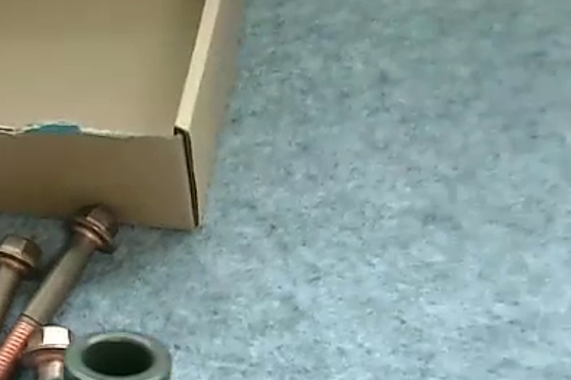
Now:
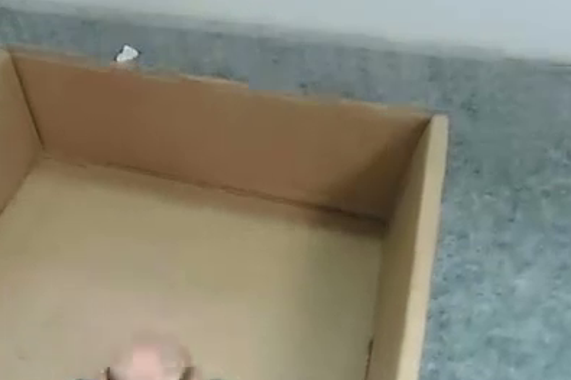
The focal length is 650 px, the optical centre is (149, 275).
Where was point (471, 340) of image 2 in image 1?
[294, 28]
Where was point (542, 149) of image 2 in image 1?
out of view
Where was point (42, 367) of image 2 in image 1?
out of view
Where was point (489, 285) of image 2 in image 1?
out of view
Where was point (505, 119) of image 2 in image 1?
out of view
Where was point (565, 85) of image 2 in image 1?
out of view
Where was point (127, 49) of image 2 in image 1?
out of view
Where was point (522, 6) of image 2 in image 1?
out of view
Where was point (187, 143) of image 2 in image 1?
out of view
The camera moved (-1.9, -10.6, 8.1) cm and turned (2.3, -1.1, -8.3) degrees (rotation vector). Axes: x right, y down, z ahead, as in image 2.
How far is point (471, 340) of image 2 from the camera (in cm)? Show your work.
Match in image 1: (294, 28)
Lens distortion: small
With the camera's turn undone = (294, 28) rotated by (-2.3, 1.1, 8.3) degrees = (337, 80)
Parallax in y = 80 − 340 = -260 px
Pixels from centre = 80 − 275 = -195 px
Depth = (focal length × move down − pixels from centre × move ahead) ÷ parallax = (650 × (-10.6) − (-195) × 8.1) ÷ (-260) = (-6890 − (-1579.5)) ÷ (-260) = -5310.5 ÷ (-260) = 20.4 cm
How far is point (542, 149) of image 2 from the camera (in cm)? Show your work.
Match in image 1: out of view, so can't triangulate
Estimated depth ≈ 24.9 cm
